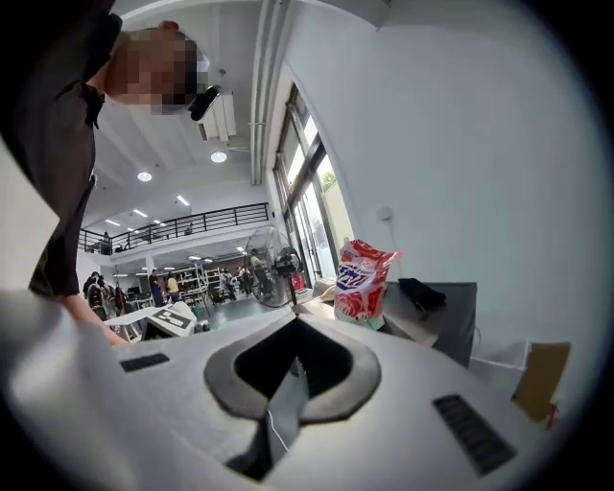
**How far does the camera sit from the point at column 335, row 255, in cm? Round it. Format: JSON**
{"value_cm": 240}

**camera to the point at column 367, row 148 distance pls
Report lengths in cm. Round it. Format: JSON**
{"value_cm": 92}

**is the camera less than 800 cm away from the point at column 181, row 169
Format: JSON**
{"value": true}

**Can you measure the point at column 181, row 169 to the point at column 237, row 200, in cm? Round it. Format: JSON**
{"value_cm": 260}

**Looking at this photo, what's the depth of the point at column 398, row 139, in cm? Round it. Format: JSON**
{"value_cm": 68}

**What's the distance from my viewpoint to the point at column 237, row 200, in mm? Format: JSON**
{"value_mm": 5433}

